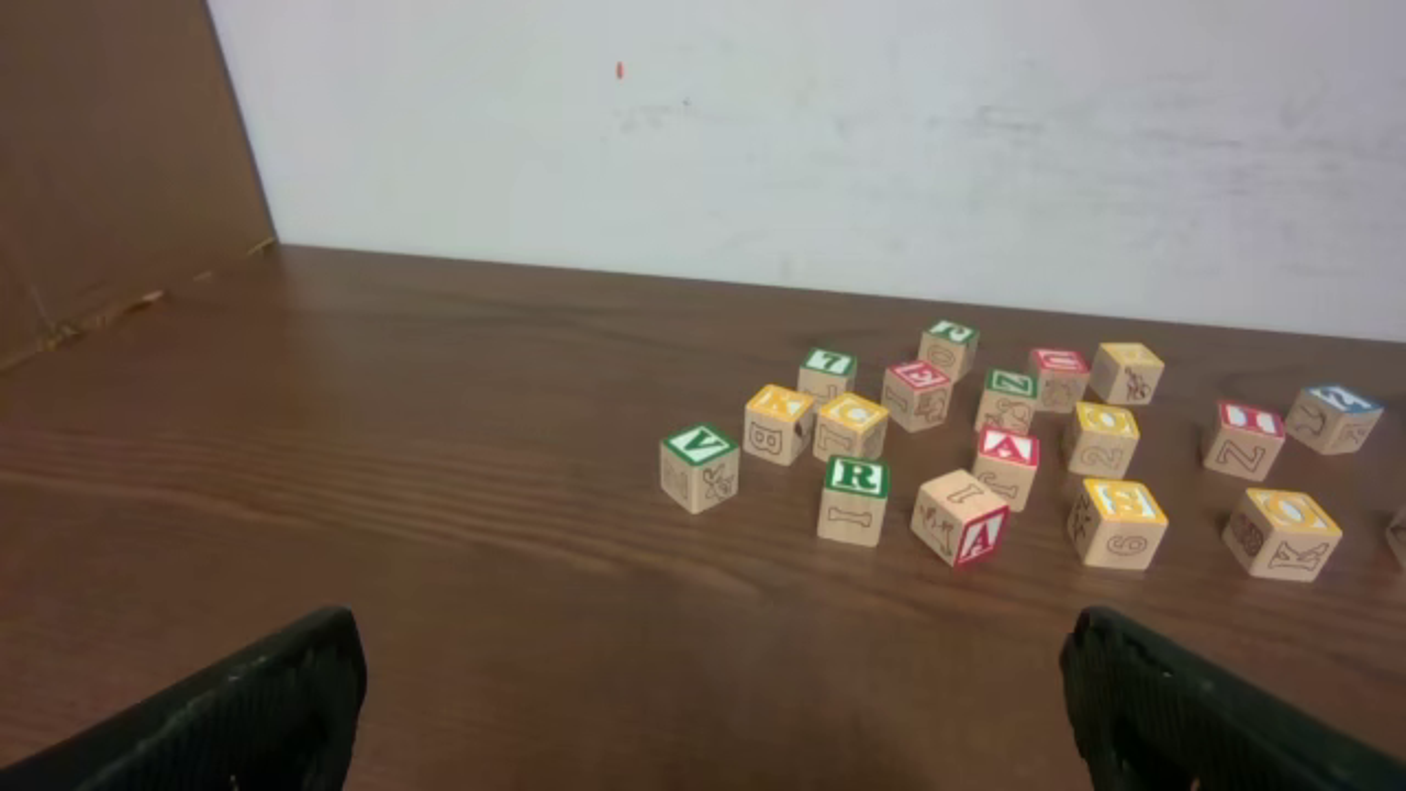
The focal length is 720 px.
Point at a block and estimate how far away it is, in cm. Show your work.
Position in the image: (1281, 535)
Opposite edges: (1256, 575), (1305, 494)
Size in pixels = sqrt((1305 - 1256)^2 + (575 - 494)^2) = 95 px
True size ≈ 4.5 cm
Distance = focal length * true size / size in pixels = 720 * 4.5 / 95 = 34.1 cm
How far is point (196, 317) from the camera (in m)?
0.550
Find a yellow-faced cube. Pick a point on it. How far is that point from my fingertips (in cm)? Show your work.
Where the fingertips would meet: at (700, 649), depth ≈ 9.5 cm
Yellow-faced cube: at (778, 416), depth ≈ 38.8 cm
Ahead = object depth - fingertip depth = 38.8 - 9.5 = 29.3 cm
Right of the fingertips ≈ 3.9 cm
Down from the fingertips ≈ -2.3 cm
Distance = sqrt(ahead^2 + right^2 + down^2) = sqrt(29.3^2 + 3.9^2 + (-2.3)^2) = 29.6 cm
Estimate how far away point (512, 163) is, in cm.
61.2
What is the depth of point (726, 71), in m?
0.544
